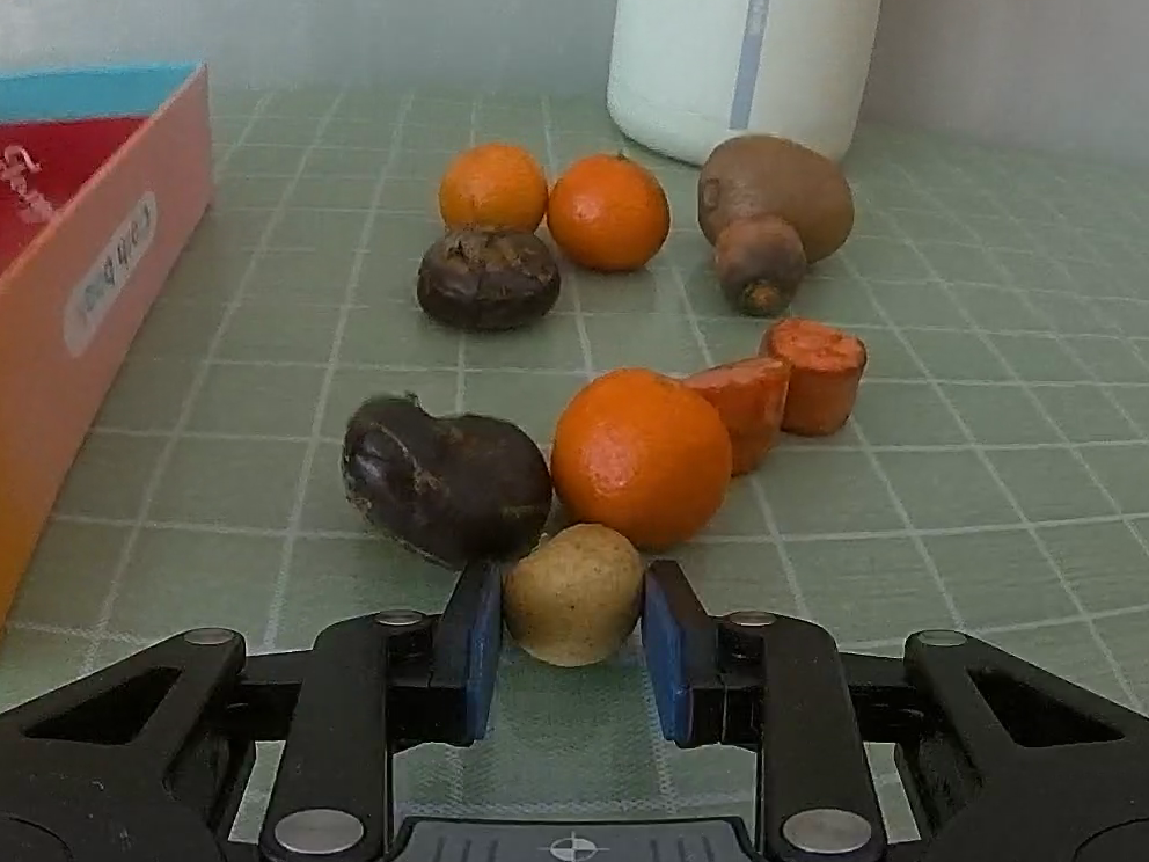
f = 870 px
After mirroring the image horizontally, which of the two has the smaller x coordinate, the brown kiwi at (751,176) or the dark wrinkled fruit at (461,490)? the brown kiwi
If x runs from the photo's left edge rightward, is the dark wrinkled fruit at (461,490)'s x minus the brown kiwi's x positive? no
If a point cloud filter discards everything nearer than a cutoff distance, which of the dark wrinkled fruit at (461,490) or the brown kiwi could survive while the other is cut? the brown kiwi
